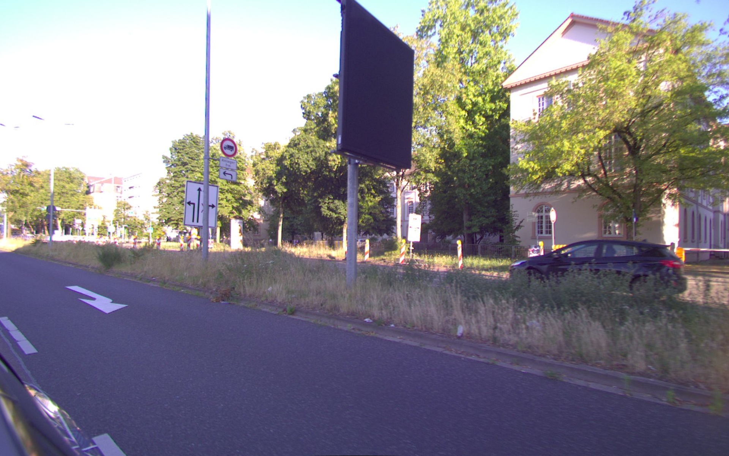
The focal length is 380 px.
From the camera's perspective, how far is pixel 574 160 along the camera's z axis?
20156 mm

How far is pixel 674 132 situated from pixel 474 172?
13536 mm

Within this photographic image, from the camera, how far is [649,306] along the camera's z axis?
5523 mm

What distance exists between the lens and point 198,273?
10.4 meters

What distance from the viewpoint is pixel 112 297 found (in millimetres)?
8761

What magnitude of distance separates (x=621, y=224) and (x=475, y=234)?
12.6 meters

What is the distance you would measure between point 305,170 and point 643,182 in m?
19.8

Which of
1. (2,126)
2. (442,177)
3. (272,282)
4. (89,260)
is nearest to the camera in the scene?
(272,282)

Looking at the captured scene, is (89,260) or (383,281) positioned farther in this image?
(89,260)

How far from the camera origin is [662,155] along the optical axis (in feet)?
64.6

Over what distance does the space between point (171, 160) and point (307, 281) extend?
56546mm

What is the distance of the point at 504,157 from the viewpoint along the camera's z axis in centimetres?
3421

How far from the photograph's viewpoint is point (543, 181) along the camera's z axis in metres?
20.9

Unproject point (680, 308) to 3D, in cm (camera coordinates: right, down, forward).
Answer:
(447, 110, 526)

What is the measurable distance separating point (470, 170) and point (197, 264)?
23.1 metres

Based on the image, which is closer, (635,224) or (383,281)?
(383,281)

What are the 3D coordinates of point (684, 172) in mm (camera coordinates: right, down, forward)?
(13716, -2212, 15974)

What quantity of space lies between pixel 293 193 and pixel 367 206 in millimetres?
7317

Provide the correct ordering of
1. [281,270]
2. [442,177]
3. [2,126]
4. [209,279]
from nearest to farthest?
[281,270]
[209,279]
[442,177]
[2,126]

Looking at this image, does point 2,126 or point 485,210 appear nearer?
point 485,210

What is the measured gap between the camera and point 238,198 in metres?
47.9

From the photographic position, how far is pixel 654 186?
19.7 metres

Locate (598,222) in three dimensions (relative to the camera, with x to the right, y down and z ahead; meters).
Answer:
(14.78, -0.24, 23.32)
